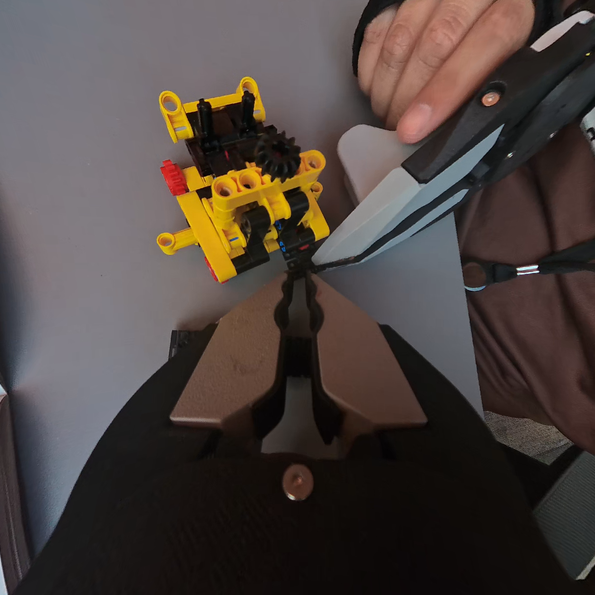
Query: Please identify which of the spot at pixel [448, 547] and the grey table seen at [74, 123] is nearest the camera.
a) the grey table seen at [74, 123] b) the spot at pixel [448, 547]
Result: b) the spot at pixel [448, 547]
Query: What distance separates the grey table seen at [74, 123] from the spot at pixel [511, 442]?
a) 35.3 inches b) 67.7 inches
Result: b) 67.7 inches
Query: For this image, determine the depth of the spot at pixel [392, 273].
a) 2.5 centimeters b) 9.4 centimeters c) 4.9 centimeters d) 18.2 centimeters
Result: d) 18.2 centimeters
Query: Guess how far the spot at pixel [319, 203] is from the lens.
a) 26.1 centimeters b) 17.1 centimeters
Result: b) 17.1 centimeters
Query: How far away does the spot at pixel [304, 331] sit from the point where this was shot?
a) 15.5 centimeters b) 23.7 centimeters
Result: a) 15.5 centimeters
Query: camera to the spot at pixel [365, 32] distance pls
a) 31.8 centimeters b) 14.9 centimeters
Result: b) 14.9 centimeters
